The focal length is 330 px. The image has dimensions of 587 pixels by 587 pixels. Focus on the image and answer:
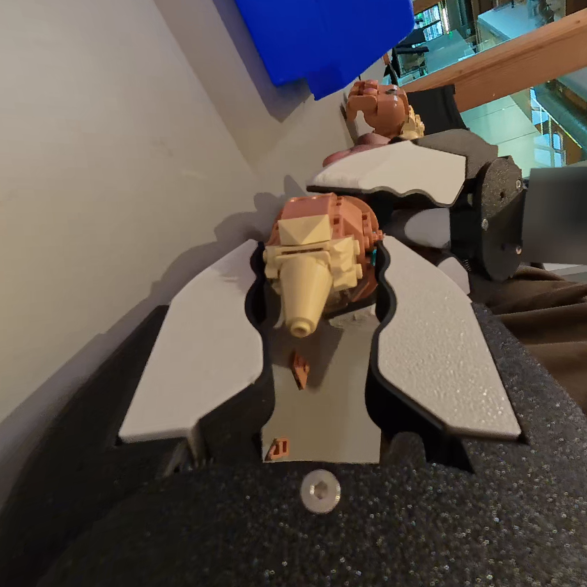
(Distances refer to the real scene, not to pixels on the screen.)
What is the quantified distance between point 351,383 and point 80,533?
0.226 m

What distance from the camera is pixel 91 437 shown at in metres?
0.067

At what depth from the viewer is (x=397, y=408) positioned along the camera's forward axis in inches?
2.74

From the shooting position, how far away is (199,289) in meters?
0.101

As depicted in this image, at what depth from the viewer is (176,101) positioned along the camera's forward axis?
148 millimetres

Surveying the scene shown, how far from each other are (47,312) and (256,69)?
0.203 m

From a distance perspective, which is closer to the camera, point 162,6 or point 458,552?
point 458,552

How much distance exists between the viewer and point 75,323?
102 millimetres

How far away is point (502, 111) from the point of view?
3.538 meters

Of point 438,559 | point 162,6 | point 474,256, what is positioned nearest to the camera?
point 438,559

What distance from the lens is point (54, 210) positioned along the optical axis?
10.0 cm

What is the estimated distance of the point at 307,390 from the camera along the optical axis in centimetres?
20.7

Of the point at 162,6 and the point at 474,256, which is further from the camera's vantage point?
the point at 474,256

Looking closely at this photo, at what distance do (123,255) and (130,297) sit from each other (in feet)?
0.047

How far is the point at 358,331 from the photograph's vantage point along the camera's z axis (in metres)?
0.301

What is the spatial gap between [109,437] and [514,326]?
39.1cm

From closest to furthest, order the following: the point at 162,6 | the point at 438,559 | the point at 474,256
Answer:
the point at 438,559
the point at 162,6
the point at 474,256

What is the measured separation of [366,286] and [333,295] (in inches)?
0.62

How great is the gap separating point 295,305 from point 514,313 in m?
0.371

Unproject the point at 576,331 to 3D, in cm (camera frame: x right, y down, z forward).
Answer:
(28.1, 3.7, 30.6)

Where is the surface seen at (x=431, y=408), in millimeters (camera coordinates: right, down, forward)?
(28, 22, 65)

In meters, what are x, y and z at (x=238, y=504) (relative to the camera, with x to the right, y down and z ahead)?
(-0.007, 0.030, 0.052)
